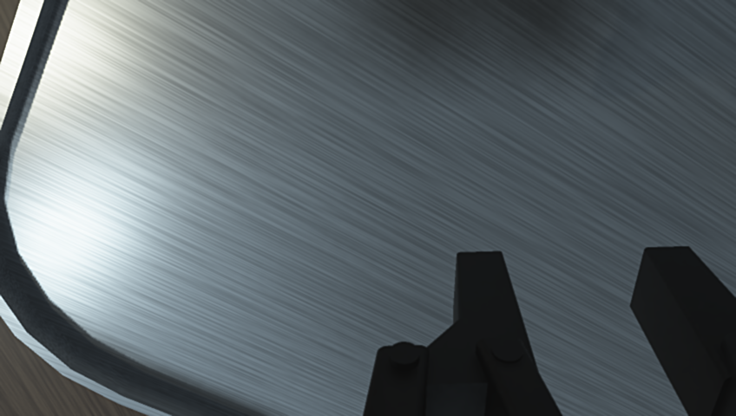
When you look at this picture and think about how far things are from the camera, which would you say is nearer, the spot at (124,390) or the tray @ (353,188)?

tray @ (353,188)

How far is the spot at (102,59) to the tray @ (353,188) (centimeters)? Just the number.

7.3

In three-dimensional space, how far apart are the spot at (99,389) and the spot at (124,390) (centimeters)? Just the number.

0.8

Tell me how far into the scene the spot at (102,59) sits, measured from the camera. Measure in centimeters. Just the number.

16.5

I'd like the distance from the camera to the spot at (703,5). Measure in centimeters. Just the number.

15.3

